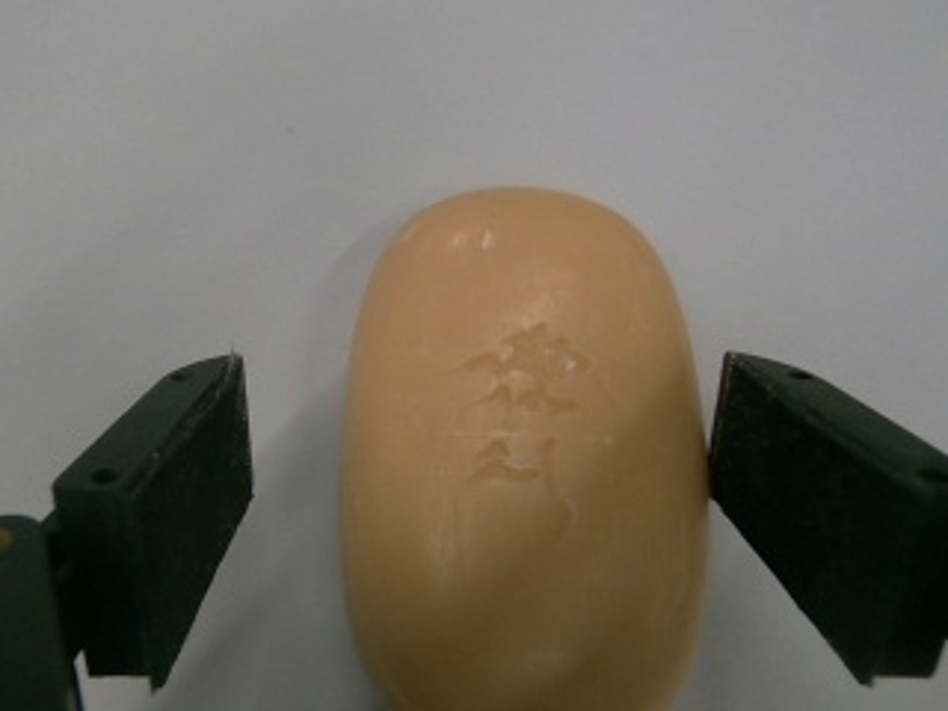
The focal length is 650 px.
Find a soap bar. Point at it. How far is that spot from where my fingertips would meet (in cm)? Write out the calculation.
Where the fingertips would meet: pixel (466, 398), depth ~ 11.4 cm
Soap bar: pixel (528, 481), depth ~ 9.4 cm
Forward = object depth - fingertip depth = 9.4 - 11.4 = -2.0 cm
Right of the fingertips ~ 0.7 cm
Down from the fingertips ~ 1.1 cm
Distance = sqrt(forward**2 + right**2 + down**2) = sqrt((-2.0)**2 + 0.7**2 + 1.1**2) = 2.4 cm
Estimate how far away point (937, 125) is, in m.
0.14
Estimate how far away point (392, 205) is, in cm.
13.7
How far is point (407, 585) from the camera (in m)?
0.09
